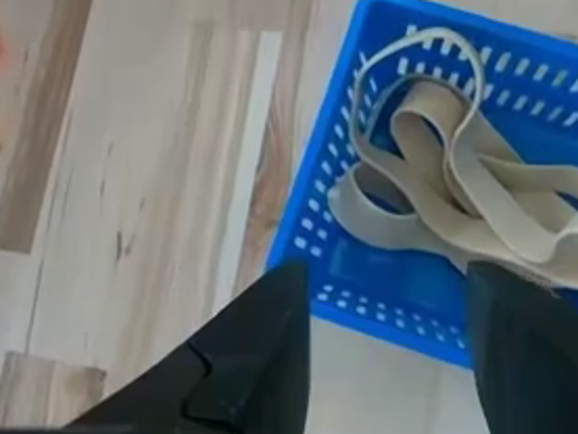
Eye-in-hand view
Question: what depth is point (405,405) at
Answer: 10.6 inches.

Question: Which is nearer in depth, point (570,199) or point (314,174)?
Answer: Point (314,174).

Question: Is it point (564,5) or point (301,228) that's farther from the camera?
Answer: Point (564,5).

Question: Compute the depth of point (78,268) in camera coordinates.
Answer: 11.4 inches.

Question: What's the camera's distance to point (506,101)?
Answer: 10.4 inches.

